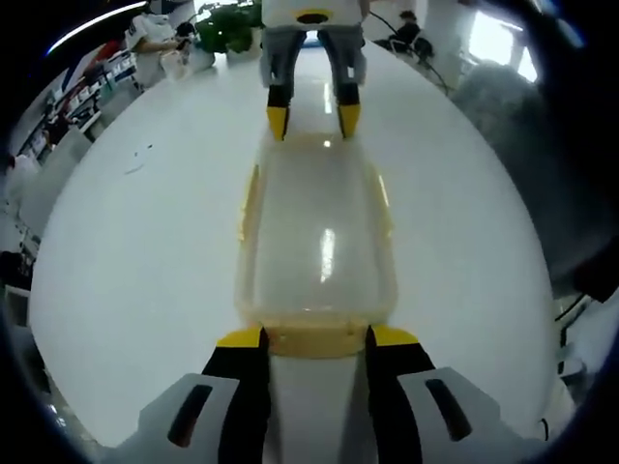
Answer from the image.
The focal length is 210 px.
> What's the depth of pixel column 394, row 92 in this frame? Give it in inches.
12.0 inches, roughly.
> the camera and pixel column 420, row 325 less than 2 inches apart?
no
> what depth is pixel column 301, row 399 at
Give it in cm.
I'd estimate 9.9 centimetres.
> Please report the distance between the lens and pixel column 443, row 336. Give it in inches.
Roughly 4.5 inches from the viewpoint.
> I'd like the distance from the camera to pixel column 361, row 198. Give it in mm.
Maybe 173 millimetres.
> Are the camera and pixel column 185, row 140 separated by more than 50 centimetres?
no
